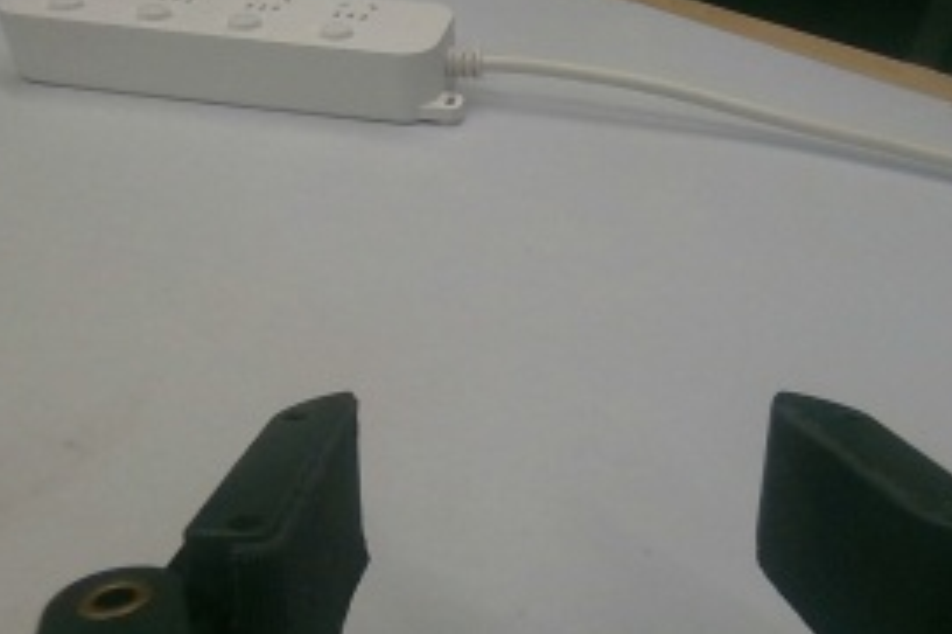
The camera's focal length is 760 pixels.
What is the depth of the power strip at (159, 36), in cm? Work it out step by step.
Actual size ≈ 20.1 cm
Edges: (3, 20), (449, 66)
Size in pixels = √((449 - 3)² + (66 - 20)²) = 448 px
Depth = focal length · actual size / size in pixels = 760 · 20.1 / 448 = 34.1 cm
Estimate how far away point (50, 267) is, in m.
0.255
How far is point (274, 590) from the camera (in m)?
0.070
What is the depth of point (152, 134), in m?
0.326
